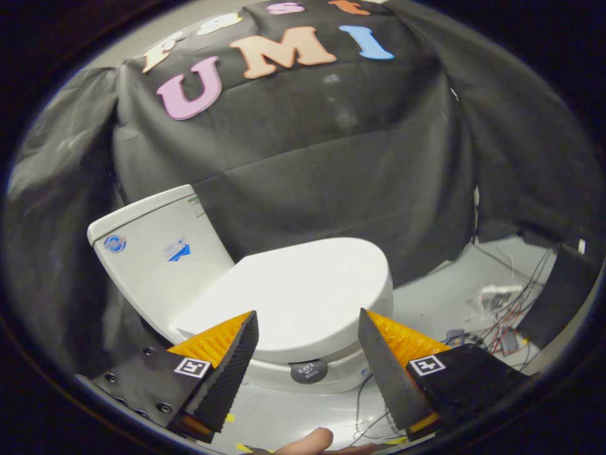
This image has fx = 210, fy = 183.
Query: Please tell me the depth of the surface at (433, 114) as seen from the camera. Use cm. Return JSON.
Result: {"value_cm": 64.2}
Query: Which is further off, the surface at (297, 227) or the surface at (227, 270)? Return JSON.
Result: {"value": "surface at (297, 227)"}
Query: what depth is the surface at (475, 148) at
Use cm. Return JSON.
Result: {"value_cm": 66.5}
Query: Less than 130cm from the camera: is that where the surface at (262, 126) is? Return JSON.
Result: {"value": true}
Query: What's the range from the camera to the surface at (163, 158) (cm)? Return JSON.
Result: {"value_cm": 66.0}
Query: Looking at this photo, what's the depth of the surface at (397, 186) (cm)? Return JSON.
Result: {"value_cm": 74.6}
